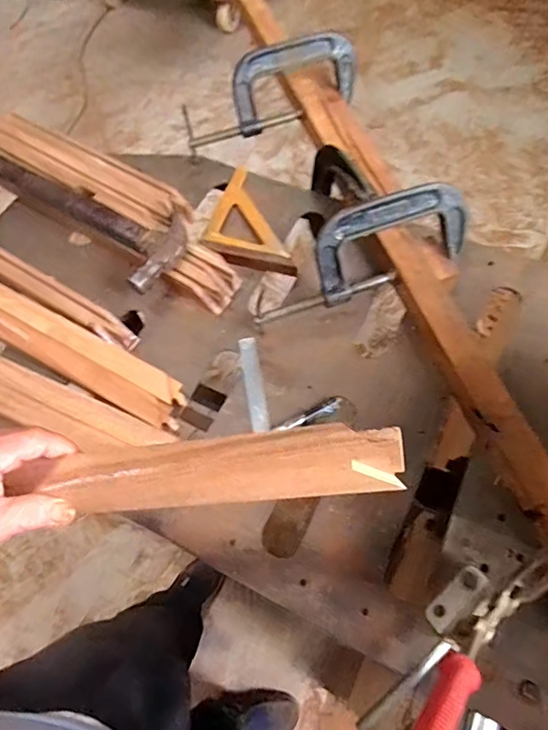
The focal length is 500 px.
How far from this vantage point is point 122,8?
217.5cm

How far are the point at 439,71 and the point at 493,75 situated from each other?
0.717 feet

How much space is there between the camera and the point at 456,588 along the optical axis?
18.77 inches

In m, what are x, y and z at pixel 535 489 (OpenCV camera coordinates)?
(0.250, 0.119, 0.474)

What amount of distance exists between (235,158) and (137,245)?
4.575 ft

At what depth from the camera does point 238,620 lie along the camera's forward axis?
47.99 inches

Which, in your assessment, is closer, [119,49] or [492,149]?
[492,149]

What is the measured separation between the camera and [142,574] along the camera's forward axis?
127.4 centimetres

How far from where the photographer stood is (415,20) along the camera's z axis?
228.1 centimetres

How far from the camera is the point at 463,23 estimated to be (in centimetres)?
217.6

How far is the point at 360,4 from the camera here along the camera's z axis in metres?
2.384

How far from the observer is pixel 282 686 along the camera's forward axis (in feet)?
3.814

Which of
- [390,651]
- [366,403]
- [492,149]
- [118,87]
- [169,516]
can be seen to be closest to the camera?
[390,651]

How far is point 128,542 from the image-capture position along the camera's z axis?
1.309 meters

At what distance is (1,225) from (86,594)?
96.3cm

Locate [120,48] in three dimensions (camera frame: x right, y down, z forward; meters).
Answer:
(-0.682, -1.411, 2.210)

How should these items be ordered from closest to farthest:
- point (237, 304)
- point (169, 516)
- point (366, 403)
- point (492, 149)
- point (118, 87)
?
point (169, 516), point (366, 403), point (237, 304), point (492, 149), point (118, 87)

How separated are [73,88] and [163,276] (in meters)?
1.901

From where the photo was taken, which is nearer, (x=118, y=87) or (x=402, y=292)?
(x=402, y=292)

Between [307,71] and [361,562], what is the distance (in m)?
0.678

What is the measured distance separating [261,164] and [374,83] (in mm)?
595

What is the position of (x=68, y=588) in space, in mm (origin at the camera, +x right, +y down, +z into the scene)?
(-532, 580, 1287)

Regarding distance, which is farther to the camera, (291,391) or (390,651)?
(291,391)
